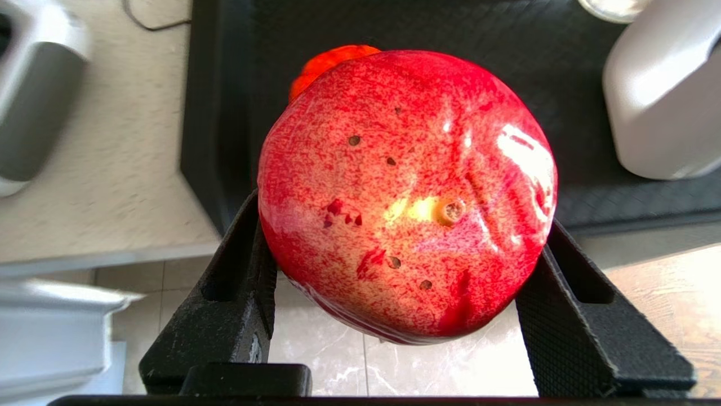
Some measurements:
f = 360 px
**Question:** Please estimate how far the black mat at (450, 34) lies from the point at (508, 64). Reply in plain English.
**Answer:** About 4.8 centimeters.

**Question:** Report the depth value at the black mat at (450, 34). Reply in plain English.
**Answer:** 27.1 centimeters or so.

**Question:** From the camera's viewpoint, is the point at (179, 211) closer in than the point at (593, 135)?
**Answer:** No

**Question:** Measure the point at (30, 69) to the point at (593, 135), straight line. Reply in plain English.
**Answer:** Looks like 40.4 centimeters.

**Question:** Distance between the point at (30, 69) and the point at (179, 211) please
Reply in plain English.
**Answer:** It's about 15.2 centimeters.

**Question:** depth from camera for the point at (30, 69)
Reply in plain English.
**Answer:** Roughly 27.2 centimeters.

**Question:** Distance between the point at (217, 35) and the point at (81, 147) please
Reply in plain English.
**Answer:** Around 15.1 centimeters.

